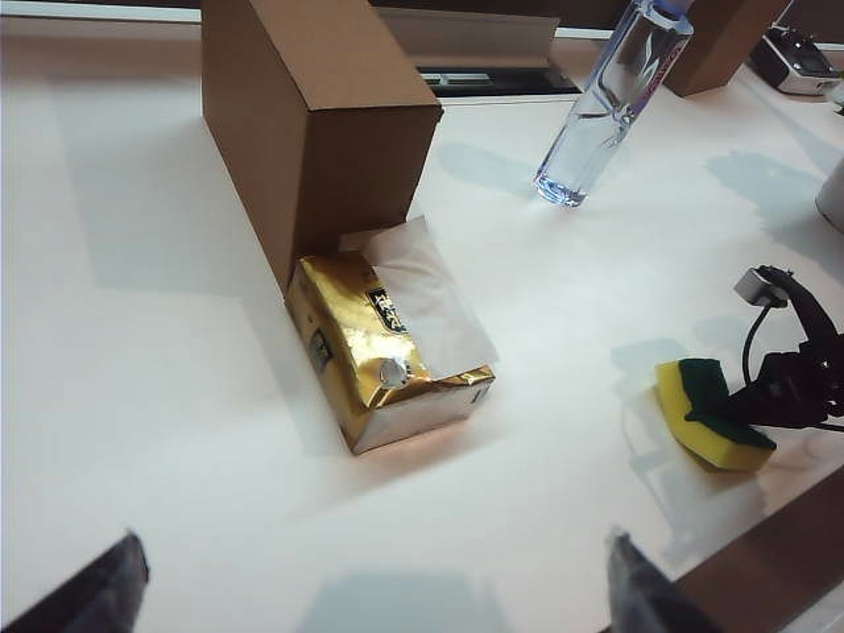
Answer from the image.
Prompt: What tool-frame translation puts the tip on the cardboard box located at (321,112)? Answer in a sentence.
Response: You'd move 2.3 inches to the left, 0.6 inches up and 11.6 inches forward.

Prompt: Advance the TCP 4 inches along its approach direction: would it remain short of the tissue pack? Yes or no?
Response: Yes.

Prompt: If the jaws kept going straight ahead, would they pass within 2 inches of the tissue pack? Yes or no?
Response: No.

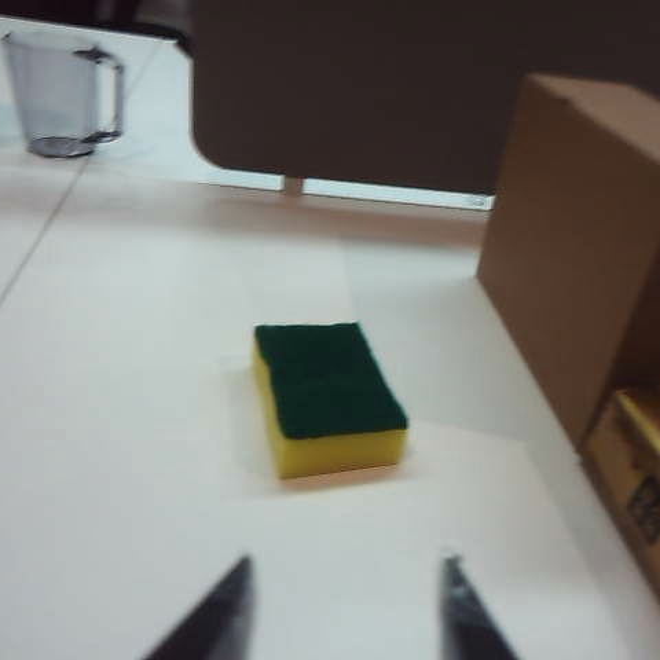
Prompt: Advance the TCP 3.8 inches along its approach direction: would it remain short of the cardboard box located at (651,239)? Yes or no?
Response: Yes.

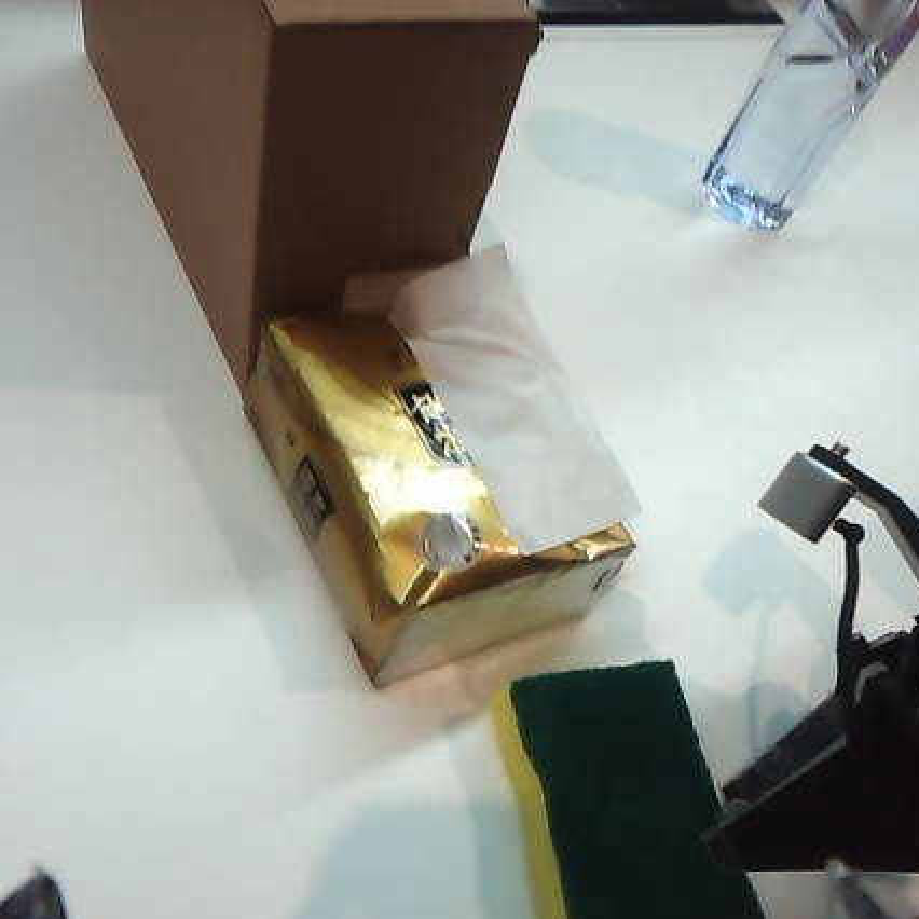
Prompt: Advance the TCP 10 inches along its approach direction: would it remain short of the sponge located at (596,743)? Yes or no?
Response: No.

